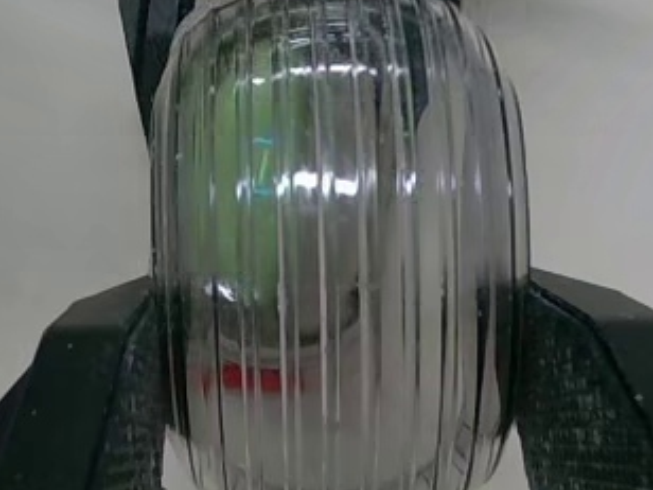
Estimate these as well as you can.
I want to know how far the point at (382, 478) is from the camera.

9 cm

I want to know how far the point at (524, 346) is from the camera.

9 cm

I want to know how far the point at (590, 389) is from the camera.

8 cm

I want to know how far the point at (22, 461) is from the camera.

6 cm

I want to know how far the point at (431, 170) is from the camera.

9 cm

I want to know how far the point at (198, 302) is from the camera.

9 cm

